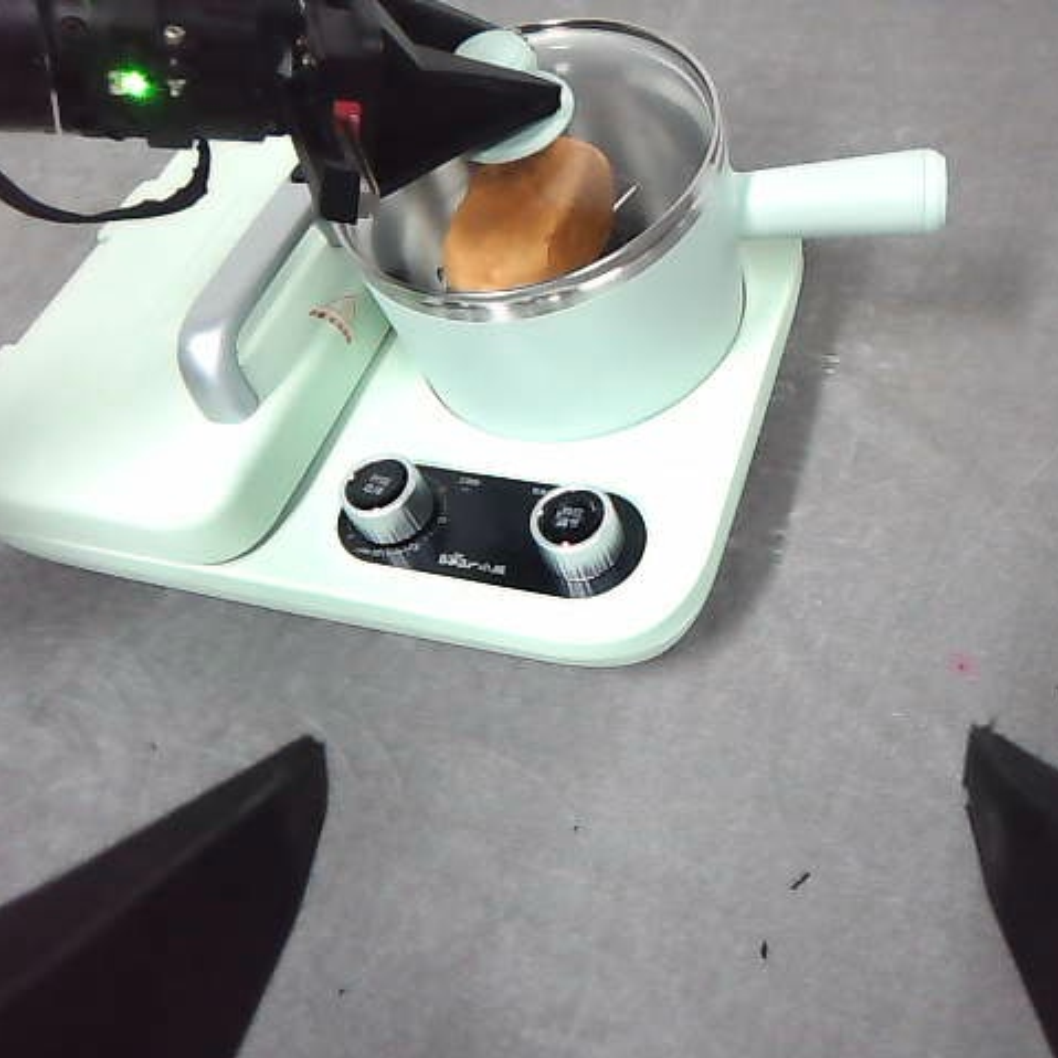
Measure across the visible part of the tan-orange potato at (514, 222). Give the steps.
Physical size ≈ 7.8 cm
Opposite edges: (442, 247), (615, 188)
Size in the image = sqrt((615 - 442)^2 + (247 - 188)^2) = 183 px
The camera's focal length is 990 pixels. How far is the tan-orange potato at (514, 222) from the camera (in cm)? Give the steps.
Distance = focal length * physical size / size in the image = 990 * 7.8 / 183 = 42.2 cm
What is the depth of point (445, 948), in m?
0.371
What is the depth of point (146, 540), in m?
0.417
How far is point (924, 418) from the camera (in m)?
0.472
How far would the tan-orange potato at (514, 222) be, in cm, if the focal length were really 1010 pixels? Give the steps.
Distance = focal length * physical size / size in the image = 1010 * 7.8 / 183 = 43.0 cm
